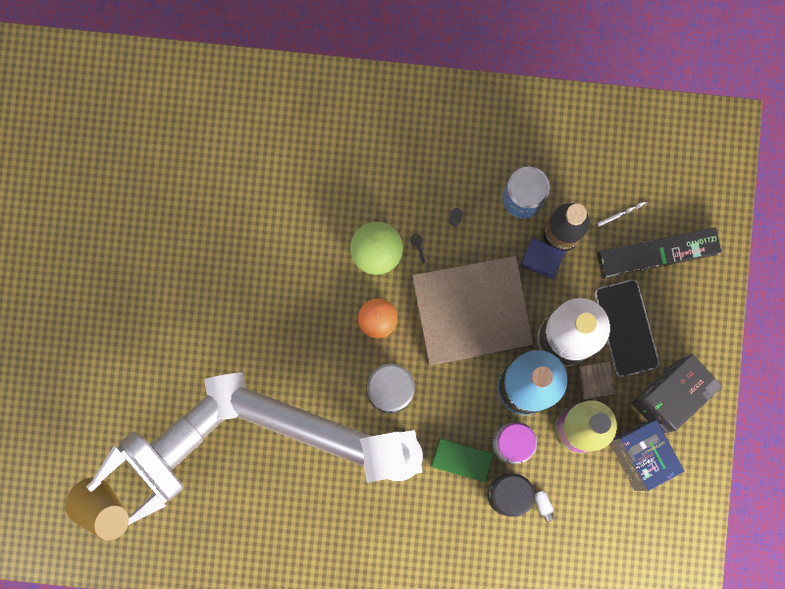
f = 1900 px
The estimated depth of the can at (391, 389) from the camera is 10 feet.
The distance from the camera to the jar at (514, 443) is 10 feet.
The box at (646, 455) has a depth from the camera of 10 feet.
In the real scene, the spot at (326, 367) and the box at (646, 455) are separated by 2 feet, point to point.
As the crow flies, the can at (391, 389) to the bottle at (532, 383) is 1 foot.
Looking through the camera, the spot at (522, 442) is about 10 feet away.
